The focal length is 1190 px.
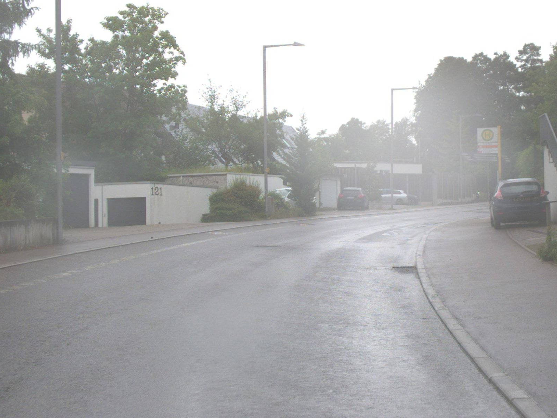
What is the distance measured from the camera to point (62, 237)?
2963 centimetres

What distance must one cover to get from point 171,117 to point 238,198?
52.4ft

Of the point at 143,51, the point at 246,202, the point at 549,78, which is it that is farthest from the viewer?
the point at 143,51

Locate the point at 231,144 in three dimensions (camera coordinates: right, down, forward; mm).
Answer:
(-2944, -3969, 74283)

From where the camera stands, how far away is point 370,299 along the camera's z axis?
1731cm

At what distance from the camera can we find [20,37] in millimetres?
32681

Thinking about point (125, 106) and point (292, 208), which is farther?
point (125, 106)

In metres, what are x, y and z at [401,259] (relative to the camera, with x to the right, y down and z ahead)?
(2.73, 1.11, 26.39)

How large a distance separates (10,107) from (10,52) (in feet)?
4.95

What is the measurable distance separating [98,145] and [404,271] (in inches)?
1886

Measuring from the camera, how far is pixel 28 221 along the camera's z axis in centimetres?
2771

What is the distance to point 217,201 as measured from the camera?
62.0 metres

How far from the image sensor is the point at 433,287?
61.3ft

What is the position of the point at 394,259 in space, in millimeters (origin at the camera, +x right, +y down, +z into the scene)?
(2559, 1113, 26415)

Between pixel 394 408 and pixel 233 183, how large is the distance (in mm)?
54331

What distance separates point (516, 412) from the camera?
27.8 ft

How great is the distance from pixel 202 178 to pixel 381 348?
2060 inches

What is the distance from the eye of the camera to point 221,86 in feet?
243

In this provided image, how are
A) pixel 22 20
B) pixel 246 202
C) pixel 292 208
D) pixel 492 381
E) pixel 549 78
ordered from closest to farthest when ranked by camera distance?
1. pixel 492 381
2. pixel 22 20
3. pixel 549 78
4. pixel 246 202
5. pixel 292 208

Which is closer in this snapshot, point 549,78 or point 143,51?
point 549,78

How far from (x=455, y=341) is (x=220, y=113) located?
204ft

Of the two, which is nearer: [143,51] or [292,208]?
[292,208]

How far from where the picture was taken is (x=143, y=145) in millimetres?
66236
